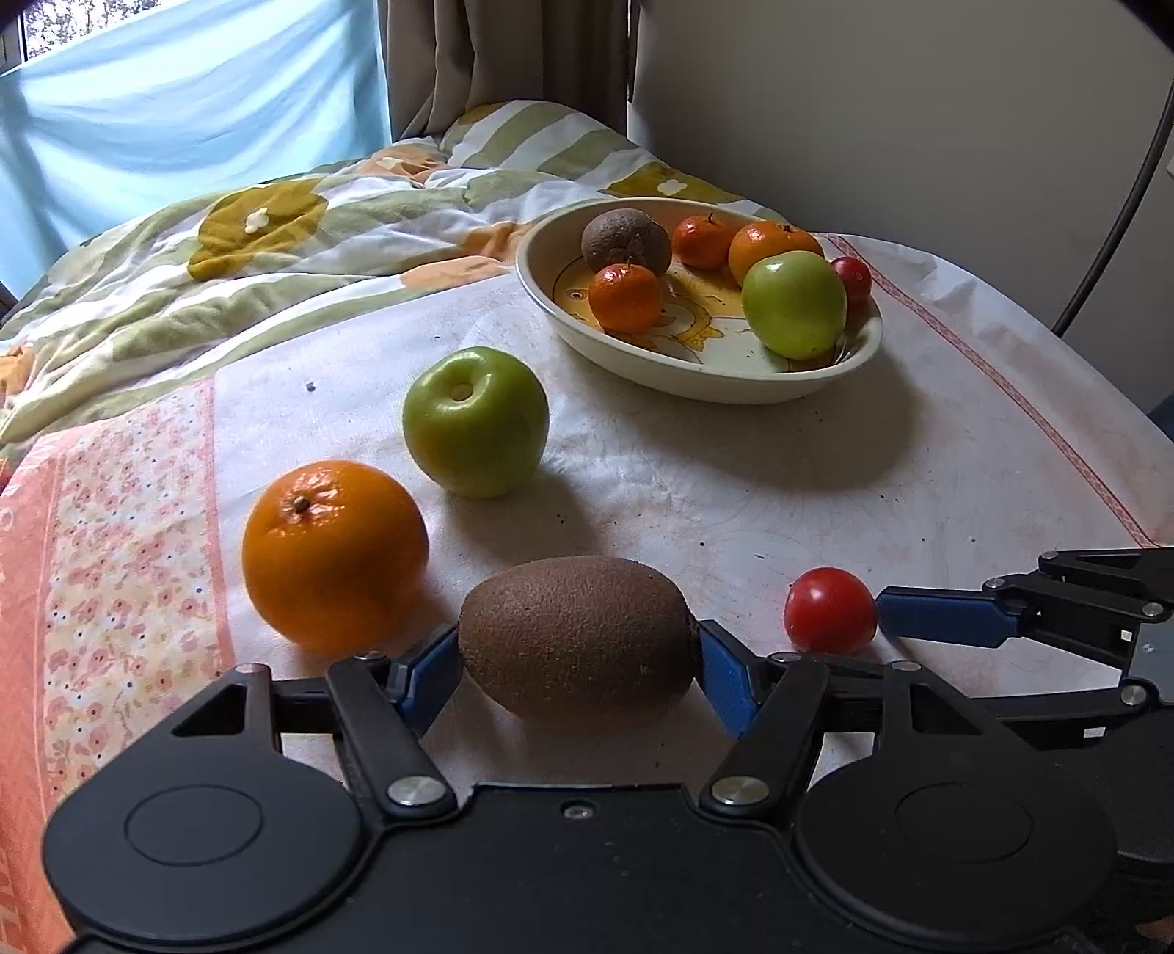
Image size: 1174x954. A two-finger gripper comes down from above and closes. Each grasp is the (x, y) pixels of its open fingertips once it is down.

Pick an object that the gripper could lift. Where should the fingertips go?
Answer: [[381, 459], [578, 432]]

